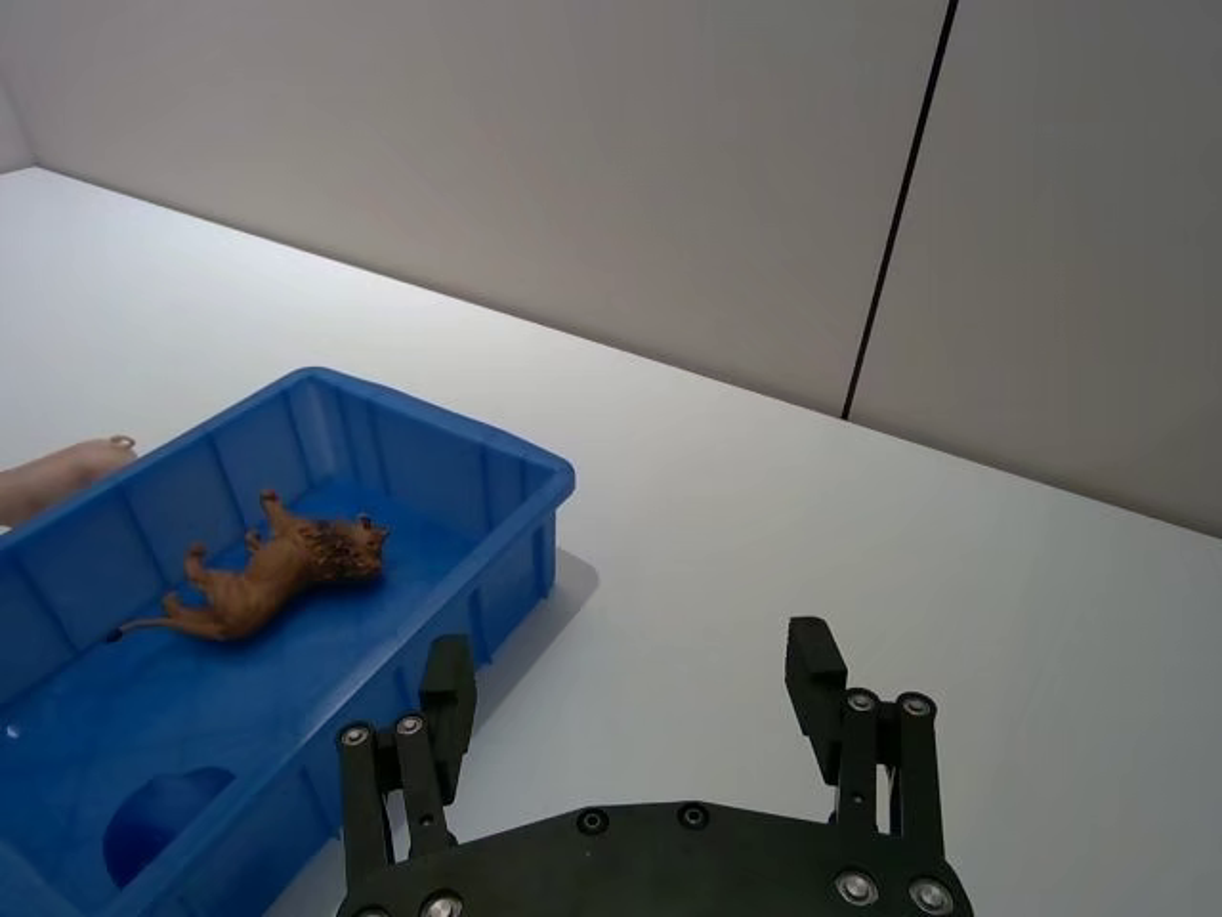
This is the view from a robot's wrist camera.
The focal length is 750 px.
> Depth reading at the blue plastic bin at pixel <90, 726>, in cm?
31.3 cm
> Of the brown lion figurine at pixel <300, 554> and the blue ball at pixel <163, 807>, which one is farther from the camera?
the brown lion figurine
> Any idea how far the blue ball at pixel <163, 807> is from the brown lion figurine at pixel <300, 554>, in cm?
14.2 cm
